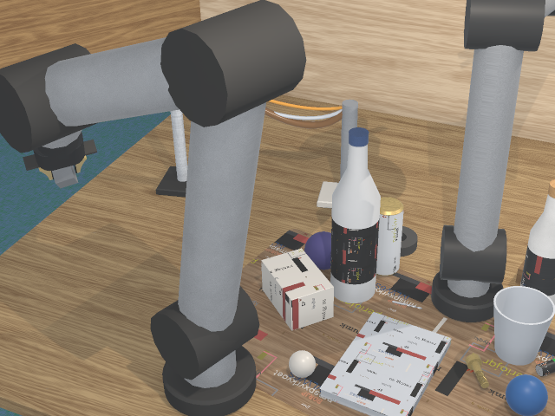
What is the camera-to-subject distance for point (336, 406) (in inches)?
45.90

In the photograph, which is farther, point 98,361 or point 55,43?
point 55,43

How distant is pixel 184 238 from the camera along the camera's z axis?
1.01 m

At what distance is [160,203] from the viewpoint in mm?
1622

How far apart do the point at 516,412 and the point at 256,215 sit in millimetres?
642

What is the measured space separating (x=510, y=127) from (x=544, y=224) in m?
0.18

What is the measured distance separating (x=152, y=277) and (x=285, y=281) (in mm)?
261

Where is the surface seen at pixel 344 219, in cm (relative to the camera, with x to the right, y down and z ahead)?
(10.5, 1.8, 126.7)

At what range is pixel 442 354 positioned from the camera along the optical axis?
1.23 metres

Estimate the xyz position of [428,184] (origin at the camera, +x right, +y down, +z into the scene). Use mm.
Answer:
(308, -49, 1660)

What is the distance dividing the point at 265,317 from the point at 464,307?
0.32m

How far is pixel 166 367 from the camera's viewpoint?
1189 millimetres

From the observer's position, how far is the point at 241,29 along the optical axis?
0.81 m

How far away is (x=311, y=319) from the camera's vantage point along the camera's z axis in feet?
4.28

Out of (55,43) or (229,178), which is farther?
(55,43)

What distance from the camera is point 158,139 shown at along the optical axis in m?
1.84

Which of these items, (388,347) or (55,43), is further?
(55,43)

